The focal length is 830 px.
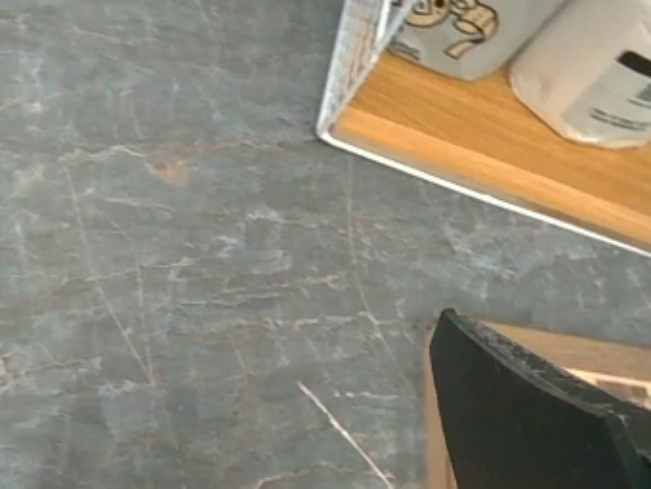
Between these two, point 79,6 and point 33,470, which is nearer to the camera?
point 33,470

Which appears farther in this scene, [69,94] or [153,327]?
[69,94]

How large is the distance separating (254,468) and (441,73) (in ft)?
0.887

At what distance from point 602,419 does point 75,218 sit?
355 millimetres

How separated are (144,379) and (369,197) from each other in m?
0.171

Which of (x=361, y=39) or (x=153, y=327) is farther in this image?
(x=361, y=39)

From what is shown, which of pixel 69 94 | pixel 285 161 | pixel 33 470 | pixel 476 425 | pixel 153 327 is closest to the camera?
pixel 476 425

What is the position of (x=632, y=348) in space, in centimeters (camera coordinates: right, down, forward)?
(16.4, 5.6, 47.3)

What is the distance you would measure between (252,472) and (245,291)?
93 mm

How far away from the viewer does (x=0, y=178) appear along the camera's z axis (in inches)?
16.08

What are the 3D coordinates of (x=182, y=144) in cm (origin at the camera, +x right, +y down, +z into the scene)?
(-8.1, -5.6, 45.5)

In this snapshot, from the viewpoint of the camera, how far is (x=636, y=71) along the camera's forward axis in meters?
0.479

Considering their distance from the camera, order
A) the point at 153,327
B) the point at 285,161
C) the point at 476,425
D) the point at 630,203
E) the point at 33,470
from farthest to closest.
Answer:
the point at 630,203
the point at 285,161
the point at 153,327
the point at 33,470
the point at 476,425

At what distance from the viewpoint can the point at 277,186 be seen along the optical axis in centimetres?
46.6

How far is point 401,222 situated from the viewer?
485 mm

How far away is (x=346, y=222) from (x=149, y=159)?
11.6cm

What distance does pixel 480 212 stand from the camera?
50.8 cm

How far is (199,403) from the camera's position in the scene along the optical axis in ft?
1.305

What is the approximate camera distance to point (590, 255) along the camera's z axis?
20.65 inches

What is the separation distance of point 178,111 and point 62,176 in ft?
0.262

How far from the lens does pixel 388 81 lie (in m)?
0.508

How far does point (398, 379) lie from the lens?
1.453ft

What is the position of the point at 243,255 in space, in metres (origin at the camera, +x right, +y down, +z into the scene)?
(-0.045, 0.006, 0.440)
